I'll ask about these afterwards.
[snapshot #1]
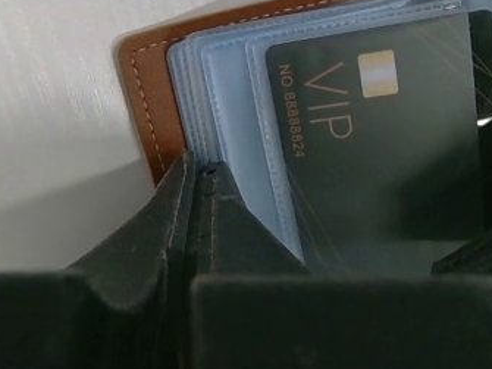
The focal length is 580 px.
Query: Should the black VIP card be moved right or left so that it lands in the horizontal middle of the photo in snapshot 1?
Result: left
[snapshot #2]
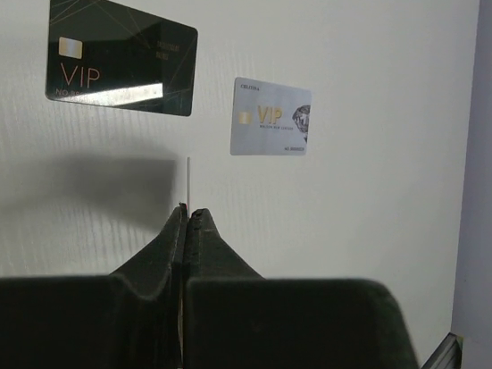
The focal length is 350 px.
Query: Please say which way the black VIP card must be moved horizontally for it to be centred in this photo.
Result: right
